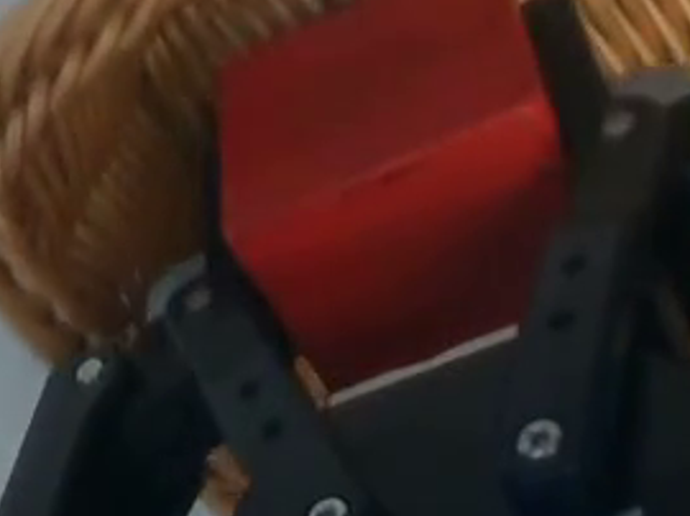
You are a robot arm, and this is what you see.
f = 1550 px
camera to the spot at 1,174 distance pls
Approximately 247 mm
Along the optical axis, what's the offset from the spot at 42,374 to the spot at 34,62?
Approximately -111 mm
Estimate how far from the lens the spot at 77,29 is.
Approximately 238 mm
